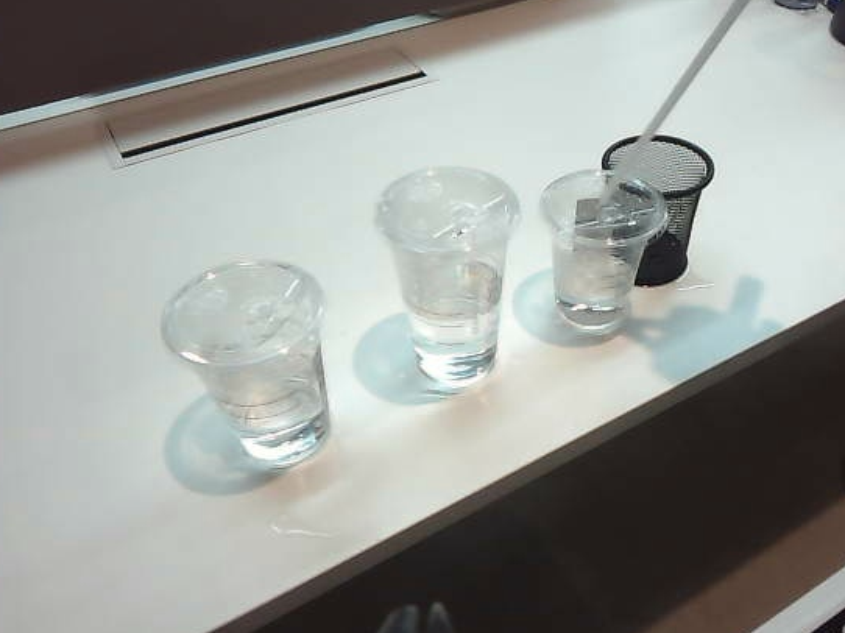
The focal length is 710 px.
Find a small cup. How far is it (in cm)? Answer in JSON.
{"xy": [243, 321], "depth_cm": 42.9}
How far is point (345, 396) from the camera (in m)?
0.549
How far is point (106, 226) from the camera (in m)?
0.698
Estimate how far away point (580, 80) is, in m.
0.905
